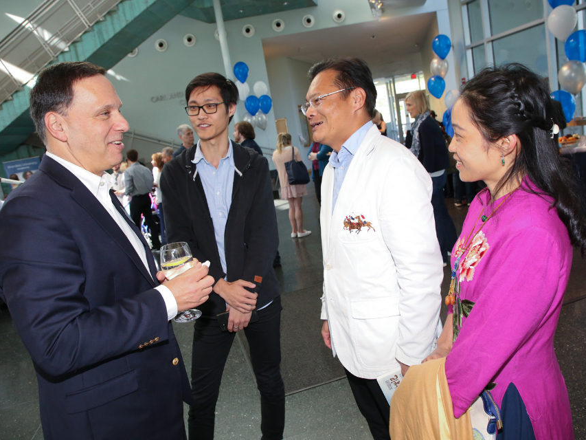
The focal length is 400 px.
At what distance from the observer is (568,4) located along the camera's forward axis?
6.39 meters

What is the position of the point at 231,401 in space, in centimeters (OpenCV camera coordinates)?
(-38, 112, 246)

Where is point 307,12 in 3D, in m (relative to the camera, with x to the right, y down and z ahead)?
(0.42, -5.95, 11.43)

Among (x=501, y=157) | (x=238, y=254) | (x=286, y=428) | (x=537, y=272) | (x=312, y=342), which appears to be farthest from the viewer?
(x=312, y=342)

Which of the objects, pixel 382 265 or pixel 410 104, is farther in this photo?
pixel 410 104

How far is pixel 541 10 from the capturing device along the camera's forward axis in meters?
8.27

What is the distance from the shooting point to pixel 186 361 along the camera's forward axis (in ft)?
10.0

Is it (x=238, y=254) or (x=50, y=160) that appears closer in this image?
(x=50, y=160)

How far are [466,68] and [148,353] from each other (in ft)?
38.8

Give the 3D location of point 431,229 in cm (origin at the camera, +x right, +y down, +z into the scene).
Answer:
(46, 3, 130)

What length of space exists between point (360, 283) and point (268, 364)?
78 cm

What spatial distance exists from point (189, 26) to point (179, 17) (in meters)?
0.37

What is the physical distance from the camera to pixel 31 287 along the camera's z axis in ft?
3.00

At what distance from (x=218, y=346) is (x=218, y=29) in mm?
9849

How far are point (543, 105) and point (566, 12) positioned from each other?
7079mm

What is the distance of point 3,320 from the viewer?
15.4 feet

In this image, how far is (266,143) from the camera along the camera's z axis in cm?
1240

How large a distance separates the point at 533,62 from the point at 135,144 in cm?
1108

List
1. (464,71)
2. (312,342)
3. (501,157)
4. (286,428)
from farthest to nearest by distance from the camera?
(464,71)
(312,342)
(286,428)
(501,157)

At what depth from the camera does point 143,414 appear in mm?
1173

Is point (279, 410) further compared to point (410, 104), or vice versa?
point (410, 104)

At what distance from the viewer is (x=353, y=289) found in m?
1.37

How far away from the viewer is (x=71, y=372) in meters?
1.07
